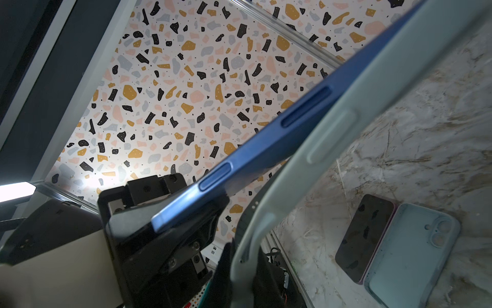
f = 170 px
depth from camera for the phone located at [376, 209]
32.0 centimeters
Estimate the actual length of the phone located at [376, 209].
14.8 centimeters
